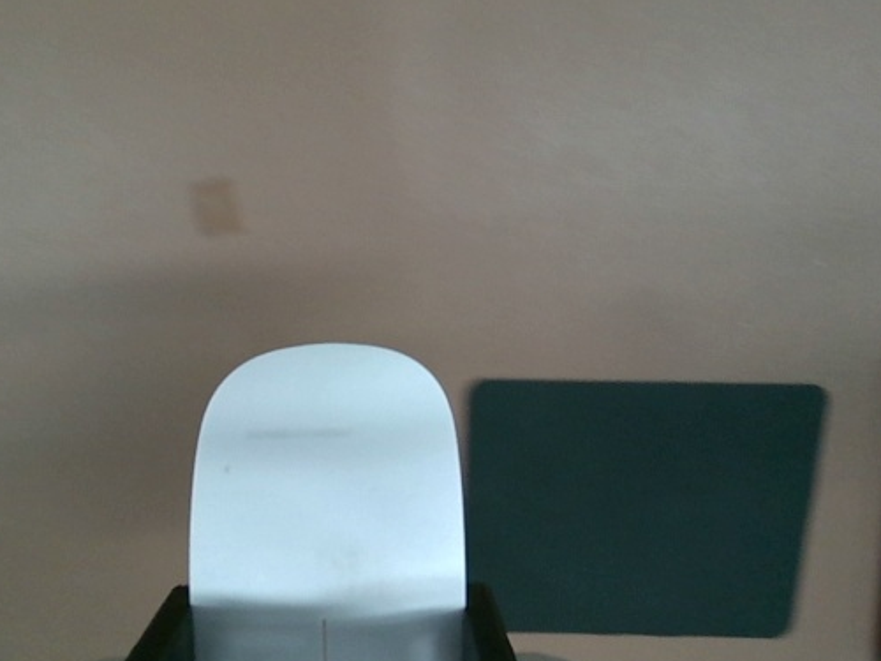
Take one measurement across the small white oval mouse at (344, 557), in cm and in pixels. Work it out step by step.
Physical span ≈ 5.6 cm
Endpoints: (191, 557), (464, 557)
Span in pixels = 464 − 191 = 273 px
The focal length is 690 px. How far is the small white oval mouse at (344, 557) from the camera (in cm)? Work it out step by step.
Distance from the camera = focal length × physical span / span in pixels = 690 × 5.6 / 273 = 14.2 cm
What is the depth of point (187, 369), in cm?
39.4
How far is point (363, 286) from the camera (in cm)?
38.0
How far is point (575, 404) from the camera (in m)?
0.391
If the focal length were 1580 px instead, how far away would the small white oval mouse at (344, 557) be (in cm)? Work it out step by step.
Distance from the camera = focal length × physical span / span in pixels = 1580 × 5.6 / 273 = 32.4 cm
